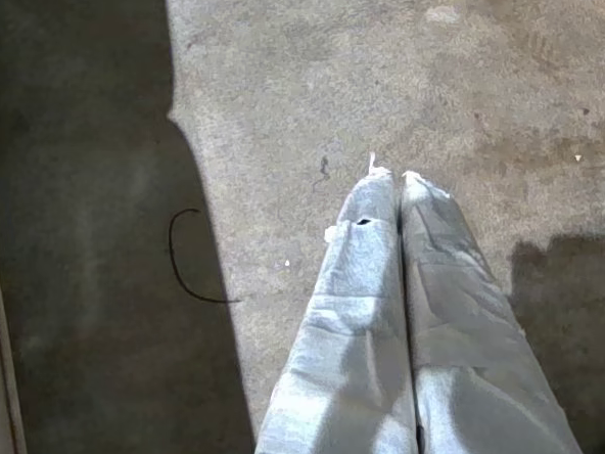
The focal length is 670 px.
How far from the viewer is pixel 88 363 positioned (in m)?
0.585

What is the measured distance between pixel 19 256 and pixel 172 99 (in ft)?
0.624

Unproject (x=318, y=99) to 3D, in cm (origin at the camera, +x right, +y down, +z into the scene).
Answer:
(1.4, -11.2, 58.8)

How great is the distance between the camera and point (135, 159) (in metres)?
0.589

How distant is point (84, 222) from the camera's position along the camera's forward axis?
58.8 centimetres

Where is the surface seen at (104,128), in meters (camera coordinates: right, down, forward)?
(-0.173, -0.086, 0.590)

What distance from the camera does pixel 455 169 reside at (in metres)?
0.584

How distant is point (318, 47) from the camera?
589 mm

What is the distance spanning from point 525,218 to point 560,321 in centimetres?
9.7

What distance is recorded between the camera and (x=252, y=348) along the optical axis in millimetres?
583

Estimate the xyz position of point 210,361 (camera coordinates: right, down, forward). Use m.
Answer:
(-0.081, 0.118, 0.583)

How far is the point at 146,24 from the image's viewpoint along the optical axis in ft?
1.942

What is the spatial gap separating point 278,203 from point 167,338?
15.3 centimetres

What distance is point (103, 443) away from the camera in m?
0.583

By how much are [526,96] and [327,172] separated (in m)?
0.192

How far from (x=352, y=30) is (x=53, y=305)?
35.7 cm

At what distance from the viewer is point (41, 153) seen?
0.589 meters

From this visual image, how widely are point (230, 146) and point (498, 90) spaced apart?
244 mm
